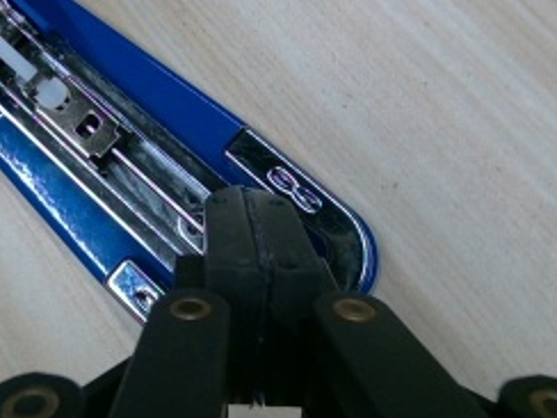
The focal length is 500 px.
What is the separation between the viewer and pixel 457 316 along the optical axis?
0.442 feet

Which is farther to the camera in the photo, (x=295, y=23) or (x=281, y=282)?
(x=295, y=23)

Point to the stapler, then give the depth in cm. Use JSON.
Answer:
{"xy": [94, 142], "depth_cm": 13.5}

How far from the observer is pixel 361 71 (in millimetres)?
146

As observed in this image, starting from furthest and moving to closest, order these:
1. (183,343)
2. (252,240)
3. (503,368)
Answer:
(503,368) > (252,240) > (183,343)

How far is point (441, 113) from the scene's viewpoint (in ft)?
0.472

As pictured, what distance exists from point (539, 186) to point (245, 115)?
3.14 inches

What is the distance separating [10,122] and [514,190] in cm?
14.2

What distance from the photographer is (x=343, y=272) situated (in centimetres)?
12.0

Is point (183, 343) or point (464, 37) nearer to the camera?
point (183, 343)

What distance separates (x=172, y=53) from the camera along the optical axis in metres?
0.147

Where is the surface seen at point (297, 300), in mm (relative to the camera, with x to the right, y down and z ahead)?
(3, 14, 78)

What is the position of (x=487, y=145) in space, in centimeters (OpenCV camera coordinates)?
(5.5, -1.7, 14.2)

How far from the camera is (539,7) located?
5.87 inches

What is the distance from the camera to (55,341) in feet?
0.435

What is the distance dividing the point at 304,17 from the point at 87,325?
10.9 cm

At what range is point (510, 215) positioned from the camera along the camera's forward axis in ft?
0.457

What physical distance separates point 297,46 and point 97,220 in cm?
7.7
